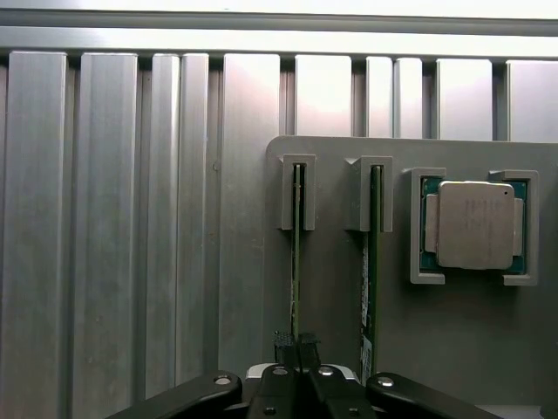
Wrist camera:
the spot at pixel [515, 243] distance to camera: 16.9 centimeters
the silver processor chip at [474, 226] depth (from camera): 16.7 centimeters
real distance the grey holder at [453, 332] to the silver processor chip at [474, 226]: 5.8 centimeters
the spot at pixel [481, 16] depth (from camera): 19.3 centimeters
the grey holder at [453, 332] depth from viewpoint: 18.0 centimeters
